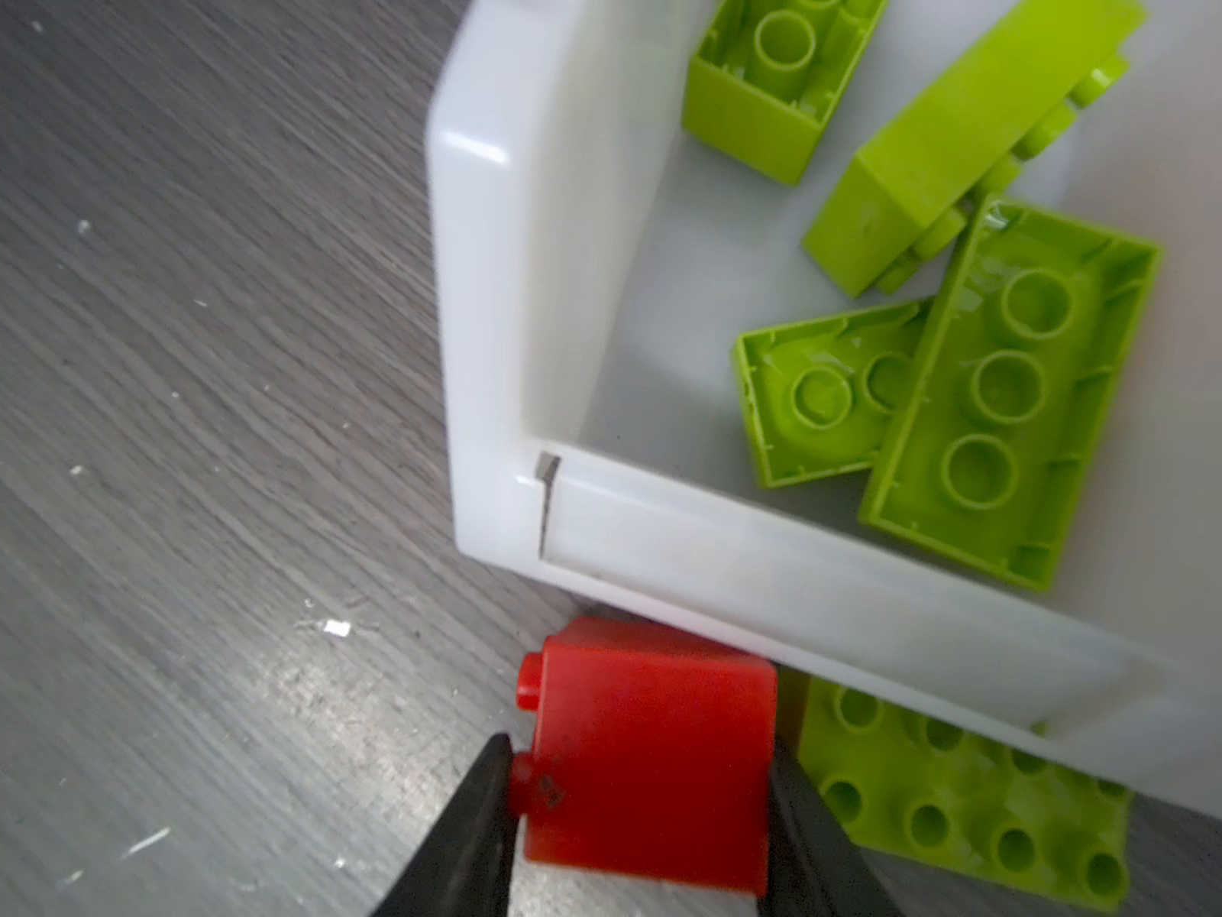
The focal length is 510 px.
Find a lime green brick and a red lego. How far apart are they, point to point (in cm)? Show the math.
Lime green brick: pixel (984, 119), depth ≈ 9.7 cm
Red lego: pixel (643, 772), depth ≈ 8.2 cm
Gap in the image plane ≈ 12.5 cm
Depth gap = 9.7 - 8.2 = 1.5 cm
Distance = √(gap in the image plane² + depth gap²) = √(12.5² + 1.5²) = 12.6 cm
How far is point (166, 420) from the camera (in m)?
0.124
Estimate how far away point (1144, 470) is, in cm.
8.8
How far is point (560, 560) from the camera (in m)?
0.083
